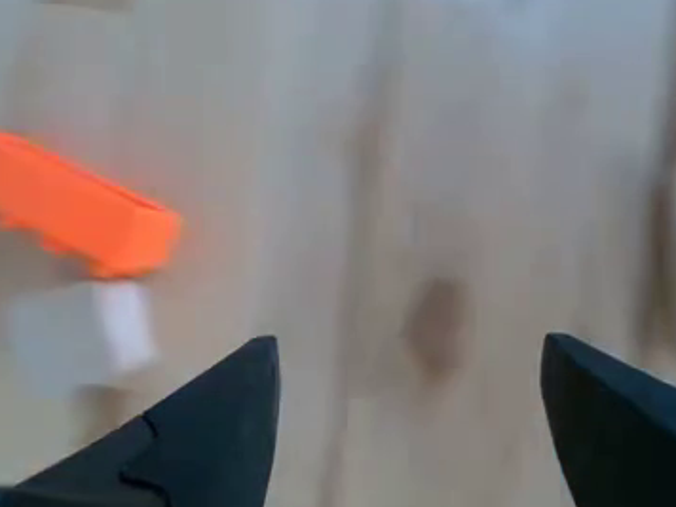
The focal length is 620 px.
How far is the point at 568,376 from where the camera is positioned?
0.092 metres

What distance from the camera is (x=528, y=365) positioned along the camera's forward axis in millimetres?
202

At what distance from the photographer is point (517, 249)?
0.203 metres

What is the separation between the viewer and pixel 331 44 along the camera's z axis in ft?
0.679

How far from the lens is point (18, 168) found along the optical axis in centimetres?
17.8

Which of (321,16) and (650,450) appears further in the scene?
(321,16)

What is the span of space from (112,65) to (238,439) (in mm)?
169

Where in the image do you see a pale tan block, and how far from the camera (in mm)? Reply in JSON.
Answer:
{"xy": [78, 335], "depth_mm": 180}

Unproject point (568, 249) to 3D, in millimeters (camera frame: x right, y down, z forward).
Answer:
(77, -1, 202)

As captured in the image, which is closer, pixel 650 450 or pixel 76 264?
pixel 650 450

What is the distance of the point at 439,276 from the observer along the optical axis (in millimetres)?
204

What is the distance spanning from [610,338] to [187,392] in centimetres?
16.2

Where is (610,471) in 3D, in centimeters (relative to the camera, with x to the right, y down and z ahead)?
(3.6, 2.9, 8.0)

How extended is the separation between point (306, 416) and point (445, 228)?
7.8 centimetres

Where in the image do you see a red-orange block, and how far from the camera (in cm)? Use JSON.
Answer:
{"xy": [56, 198], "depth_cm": 17.8}

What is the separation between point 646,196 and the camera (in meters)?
0.201

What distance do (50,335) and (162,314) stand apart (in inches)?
1.46

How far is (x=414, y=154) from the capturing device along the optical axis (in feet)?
0.672
